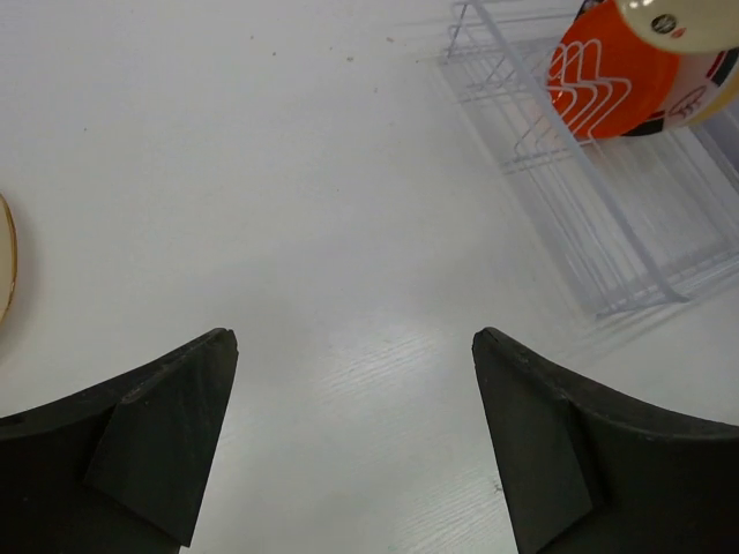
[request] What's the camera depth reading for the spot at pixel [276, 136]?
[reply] The estimated depth of the spot at pixel [276, 136] from the camera is 45.8 centimeters.
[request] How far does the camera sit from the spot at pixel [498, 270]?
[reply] The distance from the camera to the spot at pixel [498, 270] is 46.3 centimeters.
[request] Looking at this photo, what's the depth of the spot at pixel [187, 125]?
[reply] The distance between the camera and the spot at pixel [187, 125] comes out to 43.6 centimeters.
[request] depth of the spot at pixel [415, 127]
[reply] From where the picture was taken, the spot at pixel [415, 127] is about 51.1 centimeters away.
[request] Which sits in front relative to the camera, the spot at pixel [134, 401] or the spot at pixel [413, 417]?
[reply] Of the spot at pixel [134, 401] and the spot at pixel [413, 417], nearest the camera position is the spot at pixel [134, 401].
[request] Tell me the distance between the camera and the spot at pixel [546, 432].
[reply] From the lens, the spot at pixel [546, 432] is about 8.8 centimeters away.
